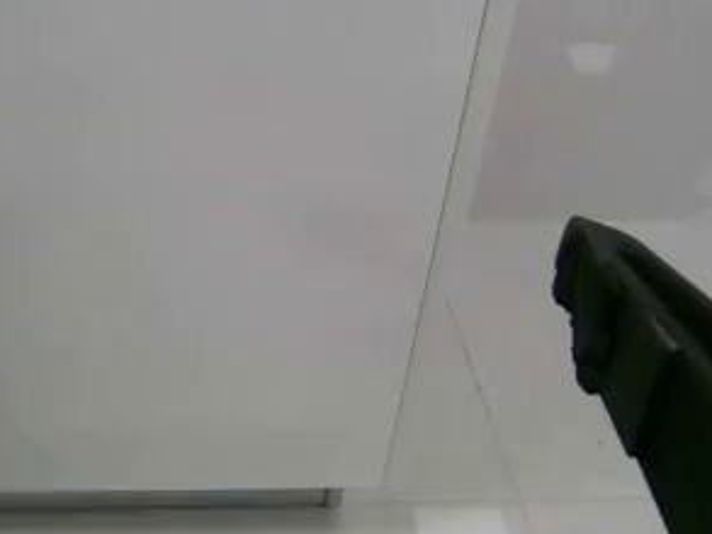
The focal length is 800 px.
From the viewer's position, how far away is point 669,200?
1.39 m

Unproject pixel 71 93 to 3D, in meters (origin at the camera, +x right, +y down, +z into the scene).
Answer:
(-0.175, -0.107, 0.465)

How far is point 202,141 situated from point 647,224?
3.198 ft

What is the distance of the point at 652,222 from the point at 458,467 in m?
0.62

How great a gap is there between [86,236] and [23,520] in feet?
1.37

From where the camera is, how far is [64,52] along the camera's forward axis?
449 mm

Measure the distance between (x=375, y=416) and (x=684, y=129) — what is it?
838mm

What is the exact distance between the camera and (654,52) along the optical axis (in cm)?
121.3

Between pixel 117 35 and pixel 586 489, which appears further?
pixel 586 489

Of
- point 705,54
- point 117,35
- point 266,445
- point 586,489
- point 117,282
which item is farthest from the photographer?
point 705,54

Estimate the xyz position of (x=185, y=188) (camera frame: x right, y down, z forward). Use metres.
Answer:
(-0.115, -0.052, 0.522)

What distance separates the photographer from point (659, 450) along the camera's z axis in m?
0.11

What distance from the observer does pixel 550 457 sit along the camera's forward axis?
36.50 inches

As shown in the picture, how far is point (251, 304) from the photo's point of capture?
0.60 m

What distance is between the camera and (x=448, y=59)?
0.49 m

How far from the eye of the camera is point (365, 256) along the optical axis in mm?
581

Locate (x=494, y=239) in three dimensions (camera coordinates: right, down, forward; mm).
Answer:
(185, -38, 1175)

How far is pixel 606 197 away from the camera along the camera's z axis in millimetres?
1364

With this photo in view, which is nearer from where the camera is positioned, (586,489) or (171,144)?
(171,144)

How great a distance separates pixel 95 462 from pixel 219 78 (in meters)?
0.40

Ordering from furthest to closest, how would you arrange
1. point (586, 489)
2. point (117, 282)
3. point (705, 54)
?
point (705, 54) > point (586, 489) > point (117, 282)

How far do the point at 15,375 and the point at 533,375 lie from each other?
62.5 centimetres

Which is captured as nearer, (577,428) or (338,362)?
(338,362)
